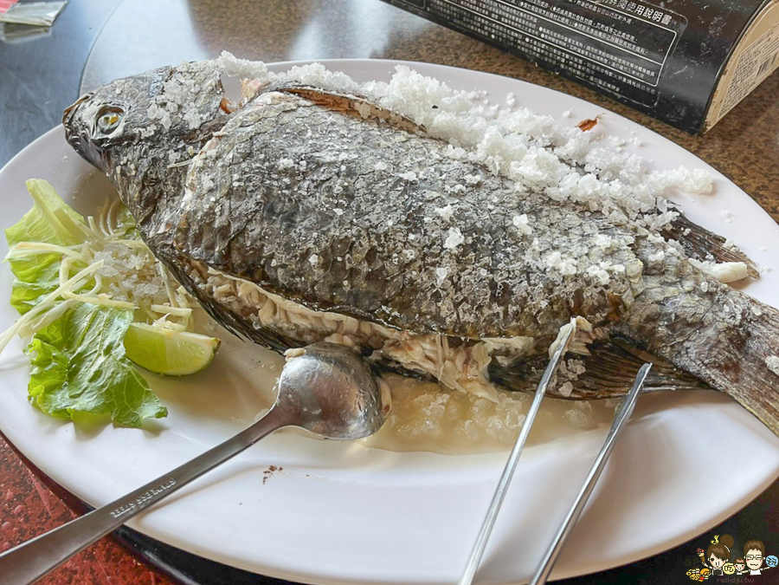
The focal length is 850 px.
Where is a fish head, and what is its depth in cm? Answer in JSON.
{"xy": [147, 114], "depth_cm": 42.5}
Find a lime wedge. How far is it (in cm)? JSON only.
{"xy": [169, 349], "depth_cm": 40.4}
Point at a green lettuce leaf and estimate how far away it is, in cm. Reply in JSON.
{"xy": [89, 367], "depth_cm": 38.3}
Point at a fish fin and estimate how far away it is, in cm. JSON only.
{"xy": [596, 374], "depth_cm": 37.4}
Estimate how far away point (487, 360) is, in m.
0.392
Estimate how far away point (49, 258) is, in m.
0.424
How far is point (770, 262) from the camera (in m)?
0.400
